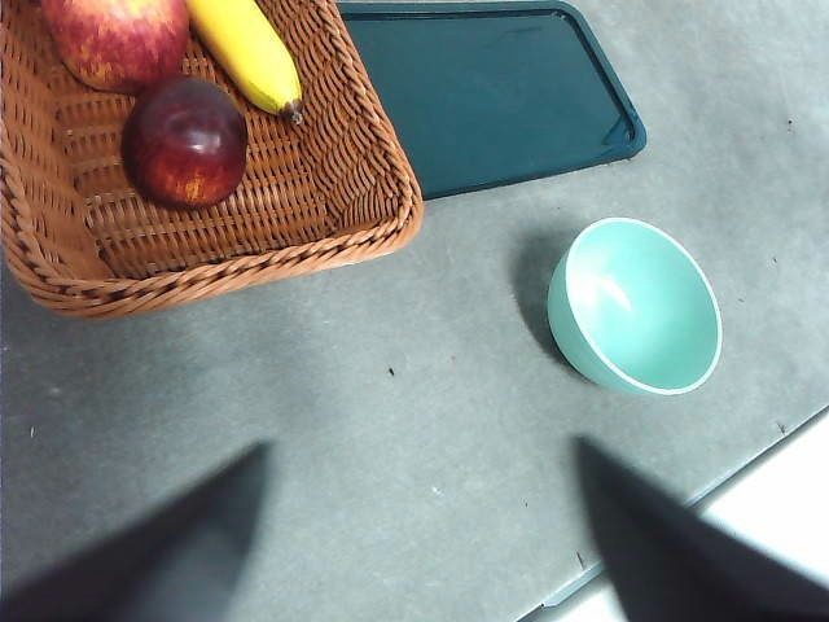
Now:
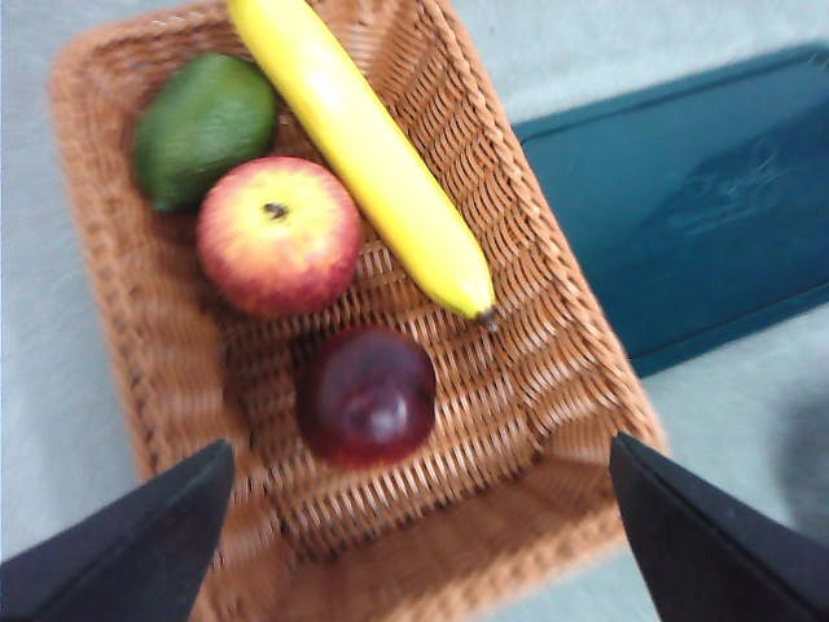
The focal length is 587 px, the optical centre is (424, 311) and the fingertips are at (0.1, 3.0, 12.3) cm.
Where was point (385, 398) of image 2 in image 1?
[202, 119]
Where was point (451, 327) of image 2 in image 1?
[265, 132]
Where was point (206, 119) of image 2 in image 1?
out of view
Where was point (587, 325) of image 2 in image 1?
[372, 113]
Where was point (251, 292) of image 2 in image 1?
[89, 30]
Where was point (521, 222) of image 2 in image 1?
[326, 41]
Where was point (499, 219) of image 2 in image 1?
[309, 43]
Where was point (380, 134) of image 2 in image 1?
out of view
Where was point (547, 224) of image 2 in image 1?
[345, 42]
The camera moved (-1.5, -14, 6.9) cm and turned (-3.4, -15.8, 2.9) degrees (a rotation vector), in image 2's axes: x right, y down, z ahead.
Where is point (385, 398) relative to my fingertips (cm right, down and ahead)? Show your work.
Same point in image 1: (202, 119)
Lens distortion: small
With the camera's turn undone = (202, 119) rotated by (3.4, 15.8, -2.9) degrees = (361, 100)
Parallax in y = 100 - 398 = -298 px
Pixels from centre = 100 - 311 = -211 px
Depth = (focal length × move down - pixels from centre × move ahead) / parallax = (587 × (-14) - (-211) × 6.9) / (-298) = (-8218 - (-1455.9)) / (-298) = -6762.1 / (-298) = 22.7 cm
Right of the camera = (x - centre x) × depth / focal length = (385 - 424) × 22.7 / 587 = -1.5 cm
Down from the camera = (y - centre y) × depth / focal length = (398 - 311) × 22.7 / 587 = 3.4 cm
Offset = (right, down, depth) - fingertips = (-1.5, 3.4, 22.7) - (0.1, 3.0, 12.3) = (-1.6, 0.4, 10.4) cm
Would closing now pinch that exact spot? no
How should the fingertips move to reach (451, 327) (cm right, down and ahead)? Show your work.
Same point in image 1: (265, 132)
Lens distortion: small
With the camera's turn undone = (265, 132) rotated by (3.4, 15.8, -2.9) degrees = (420, 105)
Parallax in y = 105 - 327 = -222 px
Pixels from centre = 105 - 311 = -206 px
Depth = (focal length × move down - pixels from centre × move ahead) / parallax = (587 × (-14) - (-206) × 6.9) / (-222) = (-8218 - (-1421.4)) / (-222) = -6796.6 / (-222) = 30.6 cm
Right of the camera = (x - centre x) × depth / focal length = (451 - 424) × 30.6 / 587 = 1.4 cm
Down from the camera = (y - centre y) × depth / focal length = (327 - 311) × 30.6 / 587 = 0.8 cm
Offset = (right, down, depth) - fingertips = (1.4, 0.8, 30.6) - (0.1, 3.0, 12.3) = (1.3, -2.2, 18.3) cm
Would closing now pinch that exact spot? no
